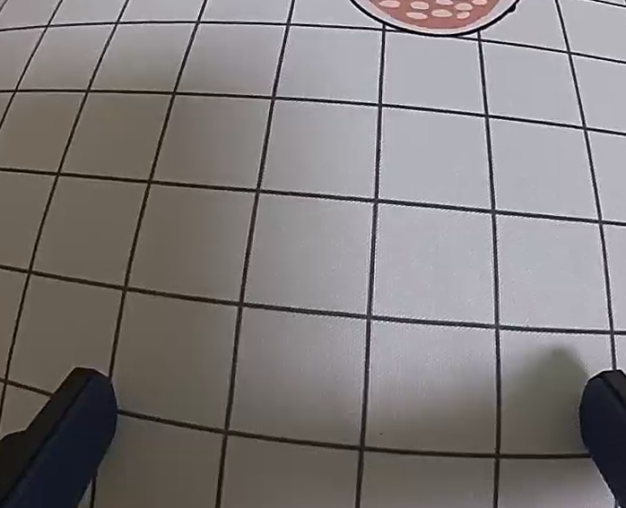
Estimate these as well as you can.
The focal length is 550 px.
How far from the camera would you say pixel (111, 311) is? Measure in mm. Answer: Close to 126 mm.
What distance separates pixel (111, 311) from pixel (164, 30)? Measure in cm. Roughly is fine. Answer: Close to 9 cm.
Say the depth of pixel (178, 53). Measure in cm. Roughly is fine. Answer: I'd say 16 cm.
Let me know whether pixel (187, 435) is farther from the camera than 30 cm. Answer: no
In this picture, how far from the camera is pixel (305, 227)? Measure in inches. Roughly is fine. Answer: Looks like 5 in.
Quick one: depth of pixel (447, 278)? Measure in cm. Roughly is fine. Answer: Estimated at 12 cm.
